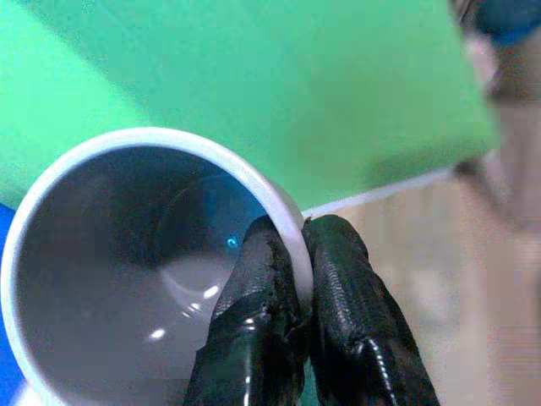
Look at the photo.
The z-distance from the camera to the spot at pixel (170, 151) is 8.1 centimeters.
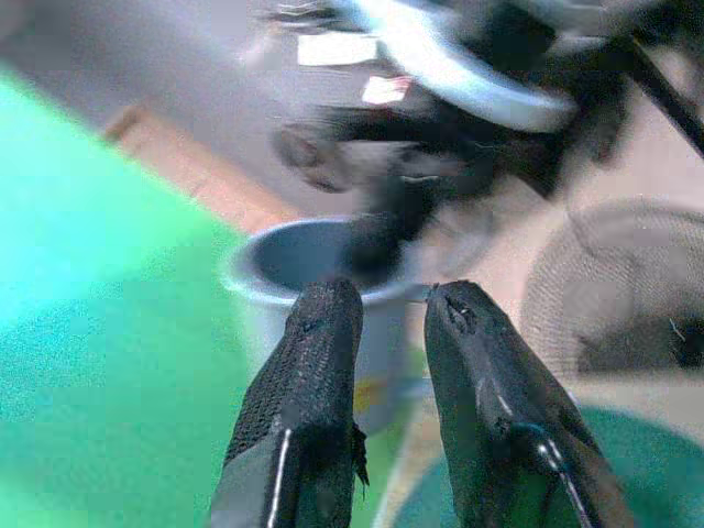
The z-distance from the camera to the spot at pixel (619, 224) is 67.8 centimeters.
